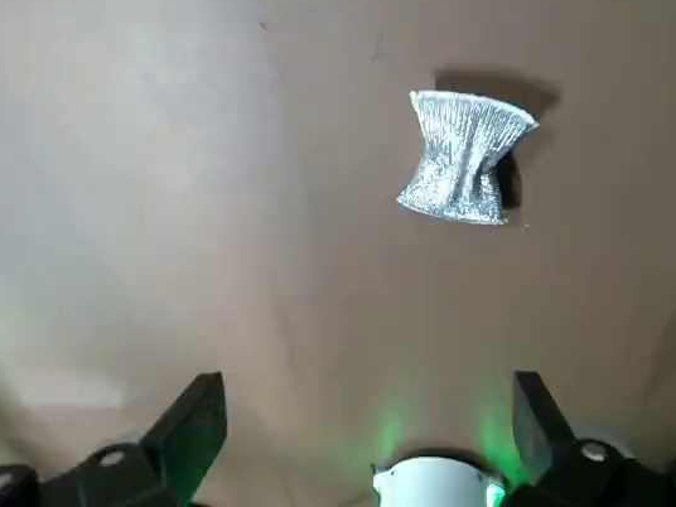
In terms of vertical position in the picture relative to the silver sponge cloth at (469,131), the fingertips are further down.
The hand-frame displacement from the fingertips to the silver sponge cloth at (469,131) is 0.059 m to the right, 0.085 m up and 0.219 m forward.
